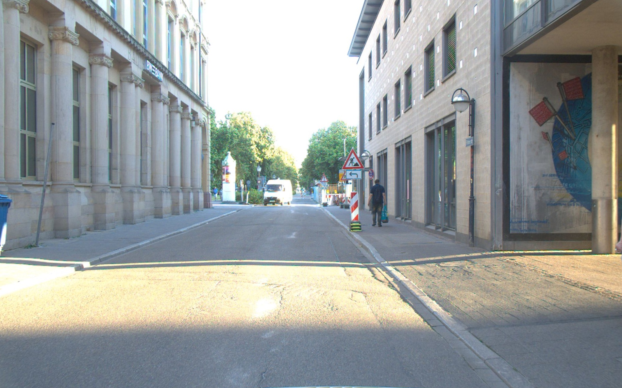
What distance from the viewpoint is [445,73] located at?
1594 centimetres

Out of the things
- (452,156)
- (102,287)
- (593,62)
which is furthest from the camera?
(452,156)

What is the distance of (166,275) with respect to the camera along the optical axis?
1000cm

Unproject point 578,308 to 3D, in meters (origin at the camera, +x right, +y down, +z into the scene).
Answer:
(3.25, 1.33, 6.39)

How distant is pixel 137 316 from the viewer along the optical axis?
21.6 feet

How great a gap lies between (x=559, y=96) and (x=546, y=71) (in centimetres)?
60

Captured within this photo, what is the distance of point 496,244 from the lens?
11830 millimetres

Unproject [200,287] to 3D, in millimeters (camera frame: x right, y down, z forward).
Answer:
(-1784, 1449, 8542)

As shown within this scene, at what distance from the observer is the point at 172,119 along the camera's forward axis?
29803 mm

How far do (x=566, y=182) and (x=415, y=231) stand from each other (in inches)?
263

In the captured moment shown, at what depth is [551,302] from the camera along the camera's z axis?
677 centimetres

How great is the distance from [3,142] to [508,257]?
1160 centimetres

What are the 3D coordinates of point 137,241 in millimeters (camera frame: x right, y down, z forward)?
(-5365, 1397, 16413)

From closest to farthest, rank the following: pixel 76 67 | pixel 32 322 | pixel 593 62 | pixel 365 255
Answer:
pixel 32 322
pixel 593 62
pixel 365 255
pixel 76 67

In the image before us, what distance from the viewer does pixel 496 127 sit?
11.8m

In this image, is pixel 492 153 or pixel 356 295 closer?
pixel 356 295

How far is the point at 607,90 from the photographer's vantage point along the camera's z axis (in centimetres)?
1109

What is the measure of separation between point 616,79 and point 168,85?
21.6 meters

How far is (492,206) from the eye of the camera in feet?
39.2

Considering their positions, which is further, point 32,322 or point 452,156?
point 452,156

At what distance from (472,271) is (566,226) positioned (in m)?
3.70

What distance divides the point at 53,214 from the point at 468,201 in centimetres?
1174

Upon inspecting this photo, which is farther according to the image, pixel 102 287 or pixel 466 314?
pixel 102 287
